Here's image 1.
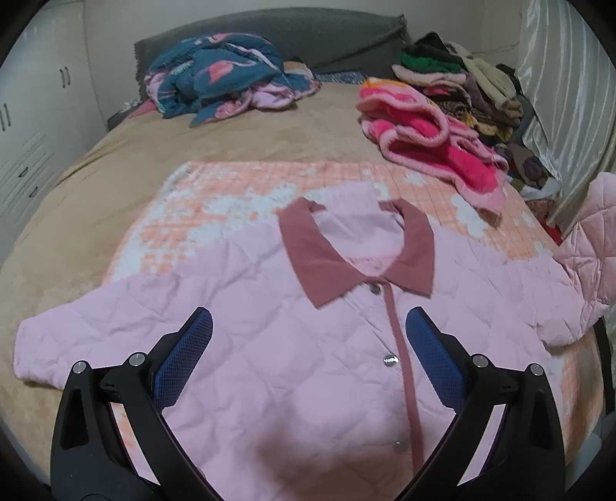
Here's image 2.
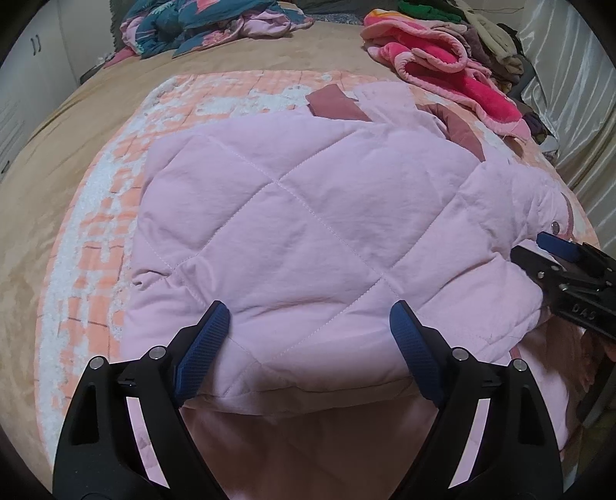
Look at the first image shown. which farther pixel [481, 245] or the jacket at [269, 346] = Pixel [481, 245]
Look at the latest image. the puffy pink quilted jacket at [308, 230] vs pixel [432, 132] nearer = The puffy pink quilted jacket at [308, 230]
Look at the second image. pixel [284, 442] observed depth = 0.10 m
